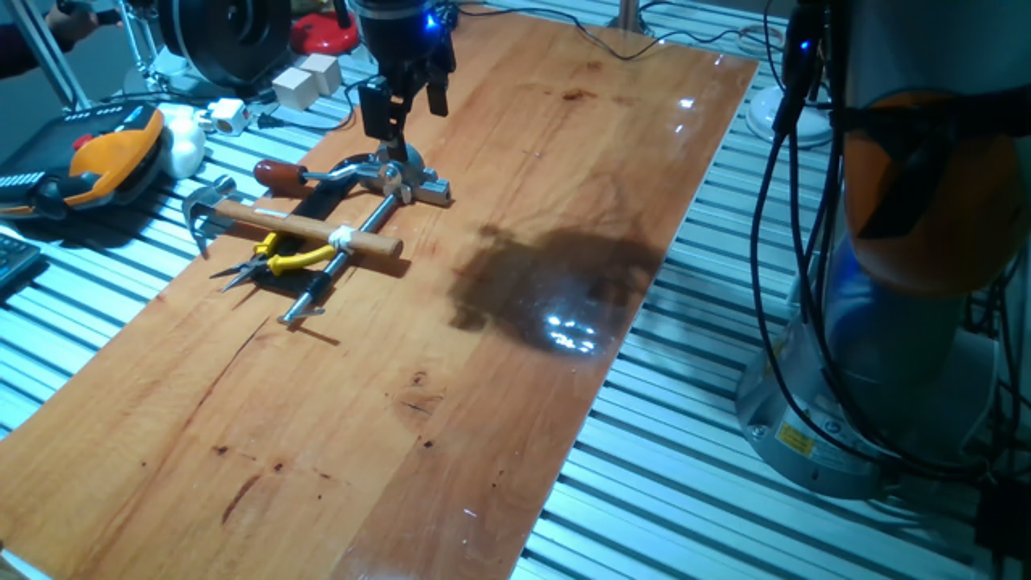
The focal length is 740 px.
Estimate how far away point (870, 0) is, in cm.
47.3
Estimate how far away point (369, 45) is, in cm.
73.0
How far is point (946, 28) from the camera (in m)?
0.448
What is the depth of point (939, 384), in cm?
65.8
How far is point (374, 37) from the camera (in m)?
0.716
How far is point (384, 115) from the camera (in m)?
0.738
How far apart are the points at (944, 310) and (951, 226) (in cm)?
6.7
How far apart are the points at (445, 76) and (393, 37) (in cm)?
12.3
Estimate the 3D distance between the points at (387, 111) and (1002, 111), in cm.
51.9
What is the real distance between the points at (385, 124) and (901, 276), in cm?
48.6
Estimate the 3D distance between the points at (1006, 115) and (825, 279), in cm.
26.1
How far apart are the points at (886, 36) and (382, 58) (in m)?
0.453
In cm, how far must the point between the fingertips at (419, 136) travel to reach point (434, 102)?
4.7
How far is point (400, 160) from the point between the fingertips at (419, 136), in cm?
4.9
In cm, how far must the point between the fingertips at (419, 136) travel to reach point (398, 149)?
5.3
